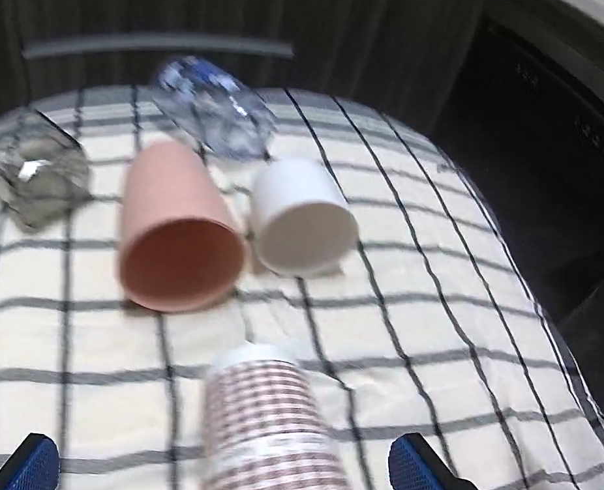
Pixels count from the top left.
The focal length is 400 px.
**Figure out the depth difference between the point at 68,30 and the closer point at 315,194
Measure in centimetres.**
~40.2 cm

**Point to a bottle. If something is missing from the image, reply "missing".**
212,106

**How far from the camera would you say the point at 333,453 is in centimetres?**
~14.6 cm

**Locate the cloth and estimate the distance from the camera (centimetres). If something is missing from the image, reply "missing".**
45,376, 17.9 cm

